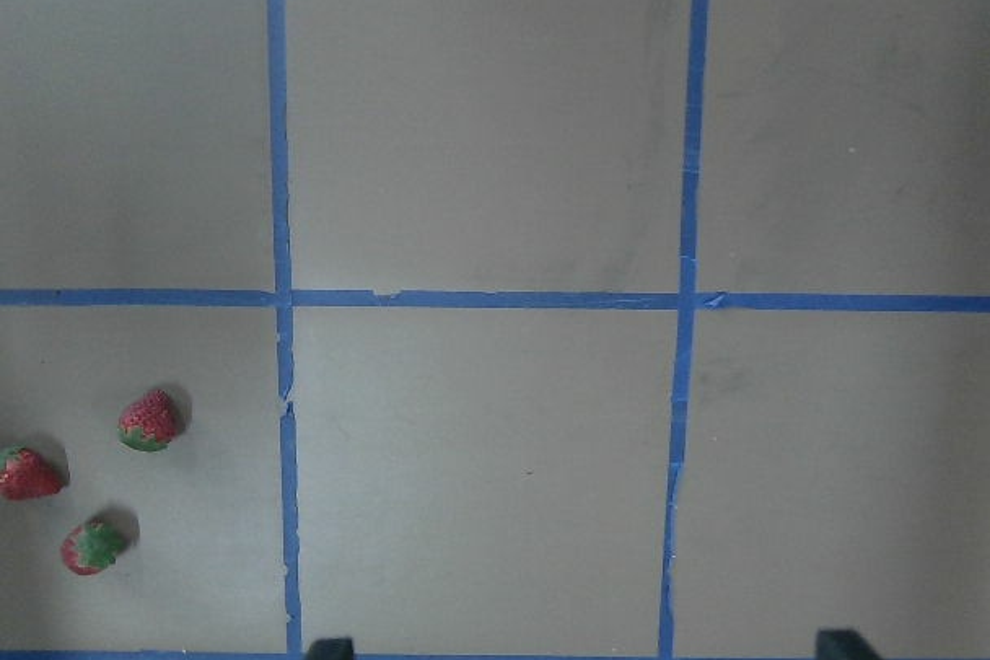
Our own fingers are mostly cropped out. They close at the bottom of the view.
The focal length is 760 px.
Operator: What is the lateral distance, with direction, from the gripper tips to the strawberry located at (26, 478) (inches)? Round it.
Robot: left: 12
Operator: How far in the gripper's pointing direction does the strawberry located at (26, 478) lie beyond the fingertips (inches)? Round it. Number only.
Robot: 11
